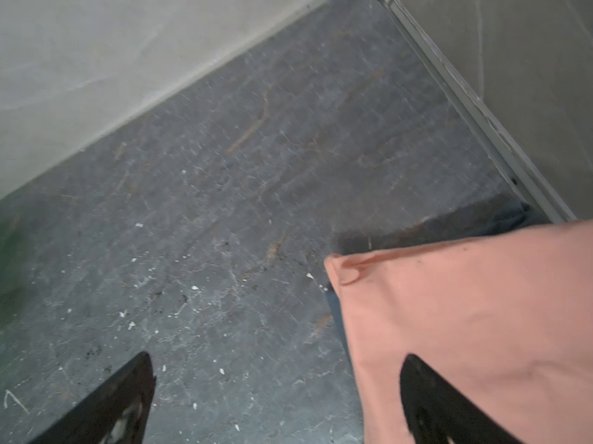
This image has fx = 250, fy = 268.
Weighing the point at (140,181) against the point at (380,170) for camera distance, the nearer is the point at (380,170).
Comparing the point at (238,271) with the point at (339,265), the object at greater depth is the point at (238,271).
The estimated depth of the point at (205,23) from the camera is 40.3 centimetres.
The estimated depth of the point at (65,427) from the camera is 5.5 centimetres.
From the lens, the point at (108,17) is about 34.7 centimetres away.
